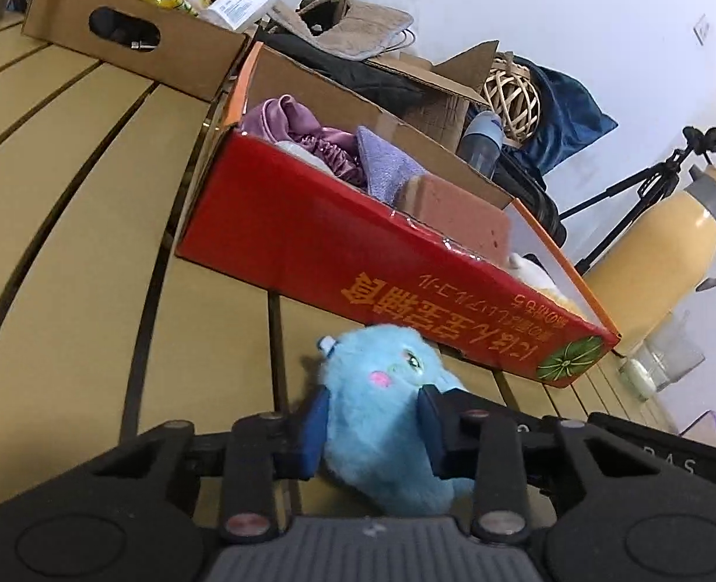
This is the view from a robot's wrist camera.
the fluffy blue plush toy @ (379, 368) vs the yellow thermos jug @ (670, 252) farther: the yellow thermos jug
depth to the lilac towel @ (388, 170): 30.2 centimeters
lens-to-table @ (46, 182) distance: 17.4 centimeters
